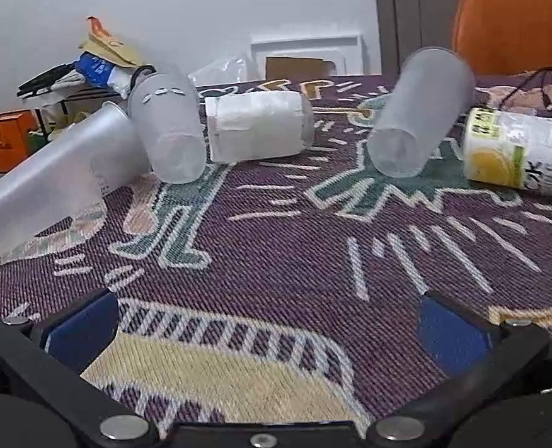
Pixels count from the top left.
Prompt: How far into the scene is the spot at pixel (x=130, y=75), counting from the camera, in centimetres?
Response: 185.8 centimetres

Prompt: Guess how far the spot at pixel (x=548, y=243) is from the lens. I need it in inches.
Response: 11.7 inches

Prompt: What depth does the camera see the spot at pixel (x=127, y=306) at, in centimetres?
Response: 31.2 centimetres

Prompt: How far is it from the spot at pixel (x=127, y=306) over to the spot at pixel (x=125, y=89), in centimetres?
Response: 172.1 centimetres

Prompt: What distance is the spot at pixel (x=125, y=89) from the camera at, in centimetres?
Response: 183.3 centimetres

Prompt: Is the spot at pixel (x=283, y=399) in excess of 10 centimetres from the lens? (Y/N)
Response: Y

